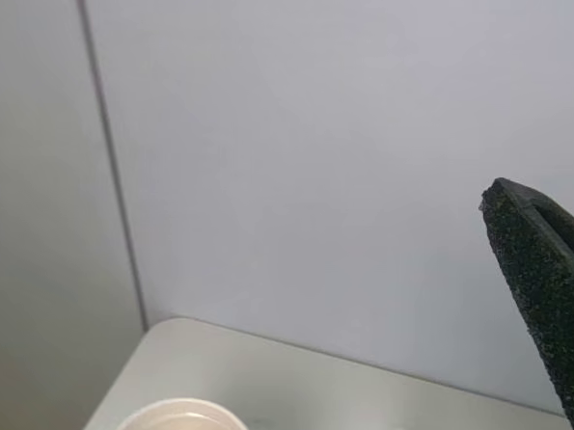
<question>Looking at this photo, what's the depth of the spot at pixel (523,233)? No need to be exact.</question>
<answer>Approx. 5 inches</answer>
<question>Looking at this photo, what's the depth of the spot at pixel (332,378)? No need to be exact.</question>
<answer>Approx. 20 inches</answer>
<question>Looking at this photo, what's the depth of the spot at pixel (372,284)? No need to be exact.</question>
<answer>Approx. 18 inches</answer>
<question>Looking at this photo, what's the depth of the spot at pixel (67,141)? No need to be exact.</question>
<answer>Approx. 18 inches</answer>
